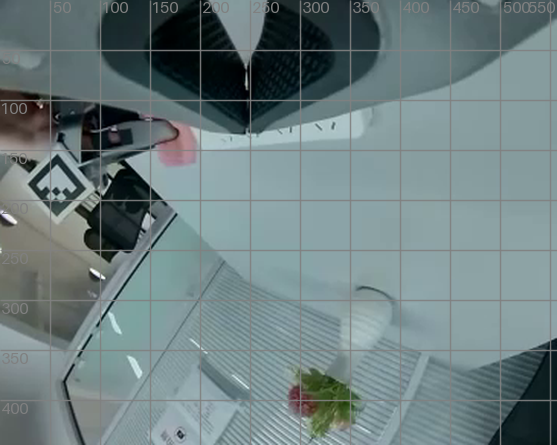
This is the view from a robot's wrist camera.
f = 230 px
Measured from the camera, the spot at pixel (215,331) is 108.4 cm away.
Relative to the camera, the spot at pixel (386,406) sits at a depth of 63.0 cm.
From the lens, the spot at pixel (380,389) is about 67.3 cm away.
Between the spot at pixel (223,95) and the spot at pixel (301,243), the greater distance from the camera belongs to the spot at pixel (301,243).
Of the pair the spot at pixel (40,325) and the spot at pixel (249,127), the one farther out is the spot at pixel (40,325).
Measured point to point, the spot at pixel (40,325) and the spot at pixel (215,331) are 465.9 cm apart.
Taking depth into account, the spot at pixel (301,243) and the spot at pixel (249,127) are 39.1 cm apart.
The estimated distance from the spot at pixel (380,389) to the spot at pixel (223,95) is 94.5 cm.
